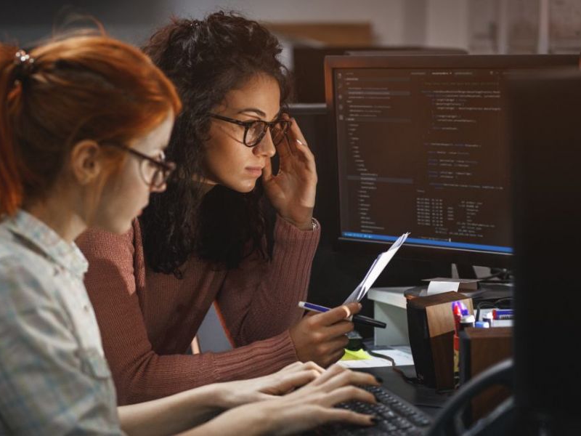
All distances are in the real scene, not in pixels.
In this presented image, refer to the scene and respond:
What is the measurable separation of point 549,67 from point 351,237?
514 mm

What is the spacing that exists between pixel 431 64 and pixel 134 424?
776 millimetres

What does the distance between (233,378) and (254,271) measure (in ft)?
1.13

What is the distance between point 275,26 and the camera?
6230mm

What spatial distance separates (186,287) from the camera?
1655 mm

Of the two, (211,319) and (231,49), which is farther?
(211,319)

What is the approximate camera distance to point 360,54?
1.85 meters

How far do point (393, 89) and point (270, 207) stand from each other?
354 millimetres

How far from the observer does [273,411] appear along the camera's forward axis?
1.15m

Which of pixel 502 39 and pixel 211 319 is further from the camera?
pixel 502 39

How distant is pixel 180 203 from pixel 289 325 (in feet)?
1.01

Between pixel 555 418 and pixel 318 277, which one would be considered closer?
pixel 555 418

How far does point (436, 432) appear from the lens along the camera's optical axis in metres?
1.01

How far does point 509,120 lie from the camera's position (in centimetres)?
84

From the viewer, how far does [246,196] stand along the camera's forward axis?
1741 mm

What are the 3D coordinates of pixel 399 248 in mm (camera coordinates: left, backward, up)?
(-199, -1729, -55)

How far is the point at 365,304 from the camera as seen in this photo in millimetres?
1875

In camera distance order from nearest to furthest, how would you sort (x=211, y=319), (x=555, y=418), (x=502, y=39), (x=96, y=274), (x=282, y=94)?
(x=555, y=418), (x=96, y=274), (x=282, y=94), (x=211, y=319), (x=502, y=39)

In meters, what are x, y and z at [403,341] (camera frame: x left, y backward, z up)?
(-0.21, -1.75, -0.23)

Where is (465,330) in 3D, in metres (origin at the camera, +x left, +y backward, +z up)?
(-0.24, -1.29, -0.15)

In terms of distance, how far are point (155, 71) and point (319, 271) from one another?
2.98ft

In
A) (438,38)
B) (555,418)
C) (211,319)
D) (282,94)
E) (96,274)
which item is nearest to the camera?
(555,418)

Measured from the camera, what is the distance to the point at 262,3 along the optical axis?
6.33 meters
